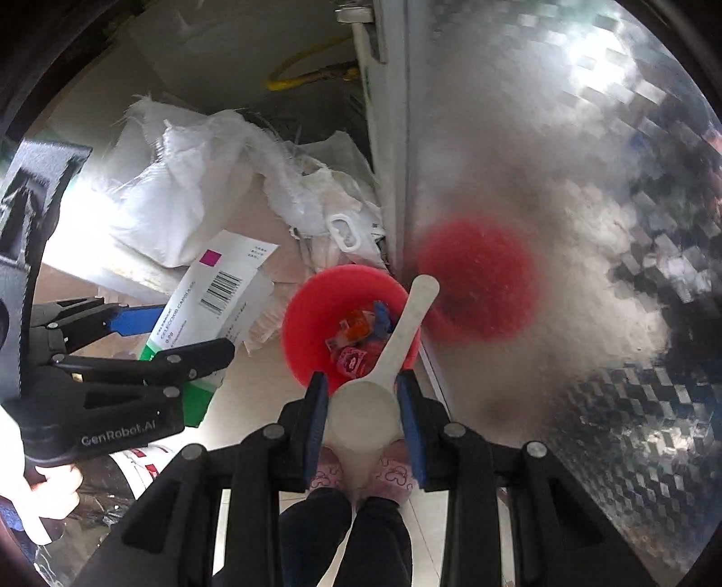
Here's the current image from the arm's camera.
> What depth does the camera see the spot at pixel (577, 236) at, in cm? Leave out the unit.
7.3
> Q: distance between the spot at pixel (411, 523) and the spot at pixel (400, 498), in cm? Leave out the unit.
11.8
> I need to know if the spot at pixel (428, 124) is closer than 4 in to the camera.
nope
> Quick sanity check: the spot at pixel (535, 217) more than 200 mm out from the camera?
nope
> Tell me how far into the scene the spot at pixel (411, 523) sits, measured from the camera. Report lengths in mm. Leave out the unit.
552
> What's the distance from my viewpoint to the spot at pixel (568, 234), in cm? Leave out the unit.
7.8
